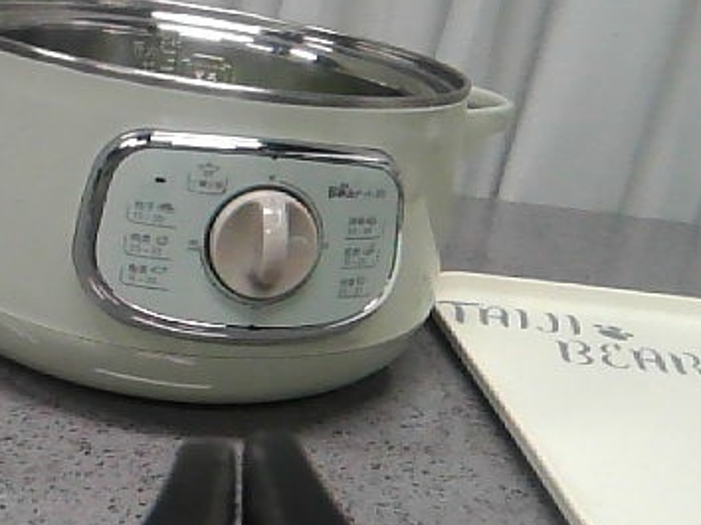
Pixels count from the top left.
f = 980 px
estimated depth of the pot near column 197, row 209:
33.0 cm
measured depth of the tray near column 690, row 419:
47.3 cm
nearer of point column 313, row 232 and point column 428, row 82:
point column 313, row 232
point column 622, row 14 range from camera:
78.7 cm
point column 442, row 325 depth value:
50.9 cm
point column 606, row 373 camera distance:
50.6 cm
